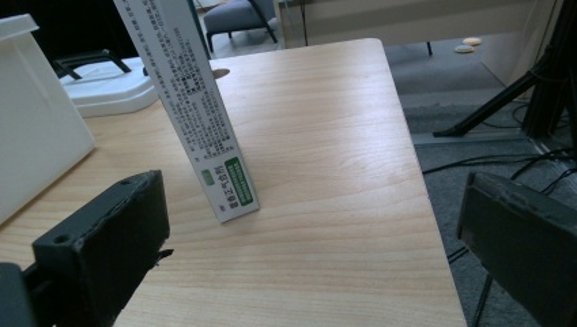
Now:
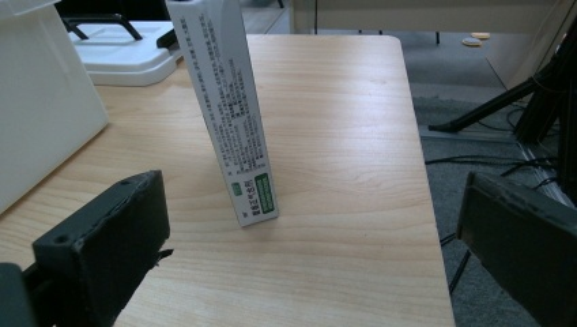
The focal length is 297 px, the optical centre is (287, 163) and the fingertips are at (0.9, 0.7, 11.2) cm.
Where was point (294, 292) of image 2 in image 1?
[275, 281]
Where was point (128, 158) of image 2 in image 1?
[113, 176]
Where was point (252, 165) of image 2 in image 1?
[219, 148]
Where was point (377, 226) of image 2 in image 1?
[365, 206]
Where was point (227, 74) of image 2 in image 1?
[175, 44]
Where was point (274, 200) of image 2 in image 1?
[251, 190]
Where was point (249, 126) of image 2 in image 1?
[208, 102]
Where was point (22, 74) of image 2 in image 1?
out of view
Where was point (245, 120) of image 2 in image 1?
[203, 96]
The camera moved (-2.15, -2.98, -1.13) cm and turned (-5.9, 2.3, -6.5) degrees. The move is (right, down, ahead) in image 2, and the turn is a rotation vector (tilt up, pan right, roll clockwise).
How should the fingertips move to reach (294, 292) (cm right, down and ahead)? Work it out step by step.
Match in image 1: (275, 281)
Lens distortion: small
With the camera's turn undone = (275, 281) rotated by (5.9, -2.3, 6.5) degrees = (252, 245)
Disparity in y = 245 − 292 = -47 px
Pixels from centre = 245 − 163 = 82 px
Depth = (focal length × move down − pixels from centre × move ahead) ÷ disparity = (297 × (-2.98) − 82 × (-1.13)) ÷ (-47) = (-885.06 − (-92.66)) ÷ (-47) = -792.4 ÷ (-47) = 16.9 cm
Right of the camera = (x − centre x) × depth ÷ focal length = (294 − 287) × 16.9 ÷ 297 = 0.4 cm
Down from the camera = (y − centre y) × depth ÷ focal length = (292 − 163) × 16.9 ÷ 297 = 7.3 cm
From the fingertips = (right, down, depth) − fingertips = (0.4, 7.3, 16.9) − (0.9, 0.7, 11.2) = (-0.5, 6.6, 5.7) cm
If I closed now, would that point be between the fingertips? no
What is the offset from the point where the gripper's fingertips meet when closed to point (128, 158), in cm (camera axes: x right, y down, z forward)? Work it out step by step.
Match in image 1: (113, 176)
Lens distortion: small
With the camera's turn undone = (113, 176) rotated by (5.9, -2.3, 6.5) degrees = (97, 124)
Disparity in y = 124 − 158 = -34 px
Pixels from centre = 124 − 163 = -39 px
Depth = (focal length × move down − pixels from centre × move ahead) ÷ disparity = (297 × (-2.98) − (-39) × (-1.13)) ÷ (-34) = (-885.06 − 44.07) ÷ (-34) = -929.13 ÷ (-34) = 27.3 cm
Right of the camera ≈ -14.8 cm
Down from the camera ≈ -0.4 cm
From the fingertips = (right, down, depth) − fingertips = (-14.8, -0.4, 27.3) − (0.9, 0.7, 11.2) = (-15.7, -1.1, 16.1) cm
If I closed now, would that point be between the fingertips? no
